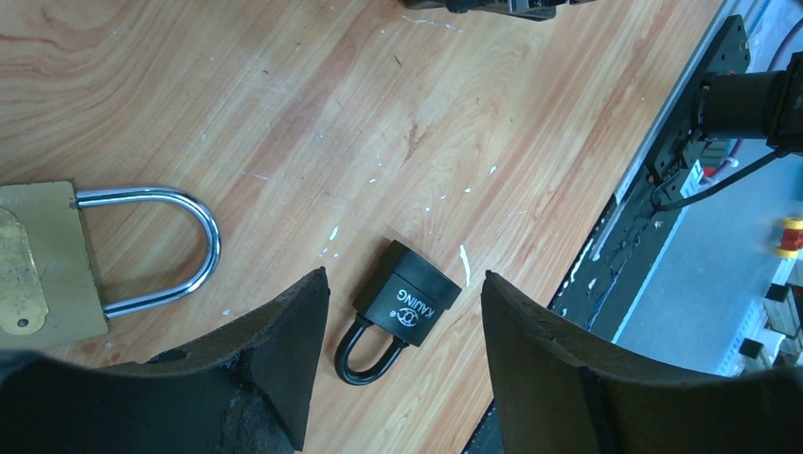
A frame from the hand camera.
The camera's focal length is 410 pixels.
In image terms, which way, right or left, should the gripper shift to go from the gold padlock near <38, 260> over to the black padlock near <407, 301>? Right
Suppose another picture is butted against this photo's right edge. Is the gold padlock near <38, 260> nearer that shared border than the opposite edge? No
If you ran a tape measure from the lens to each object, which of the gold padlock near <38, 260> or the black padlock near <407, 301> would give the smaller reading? The gold padlock
